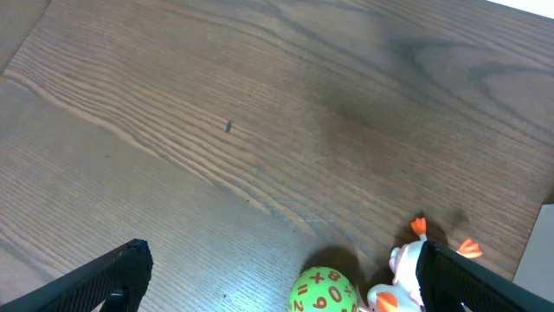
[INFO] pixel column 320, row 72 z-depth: 0.356 metres
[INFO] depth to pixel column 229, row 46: 0.381 metres
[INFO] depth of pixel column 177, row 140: 0.362 metres
